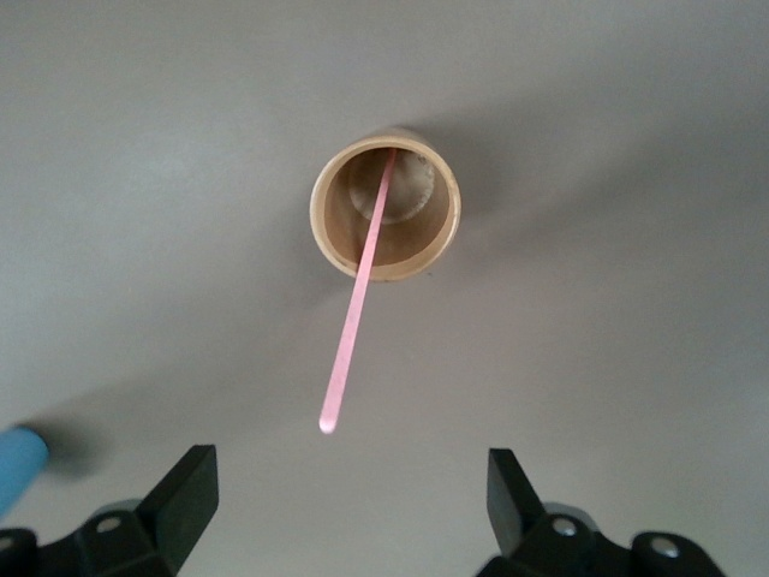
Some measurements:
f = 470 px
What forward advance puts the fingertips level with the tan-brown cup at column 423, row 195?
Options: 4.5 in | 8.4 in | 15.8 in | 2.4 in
8.4 in
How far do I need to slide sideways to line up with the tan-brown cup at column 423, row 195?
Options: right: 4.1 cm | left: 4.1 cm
right: 4.1 cm
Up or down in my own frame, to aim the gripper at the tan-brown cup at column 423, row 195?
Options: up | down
up
